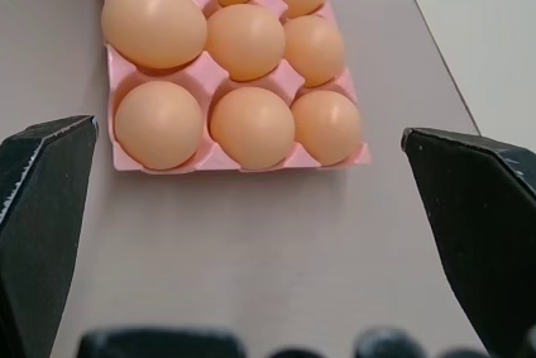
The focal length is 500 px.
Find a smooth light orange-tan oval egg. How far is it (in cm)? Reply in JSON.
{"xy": [250, 122], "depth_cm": 22.5}
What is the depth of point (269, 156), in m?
0.226
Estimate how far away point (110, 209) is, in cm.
22.1
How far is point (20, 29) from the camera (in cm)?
24.6
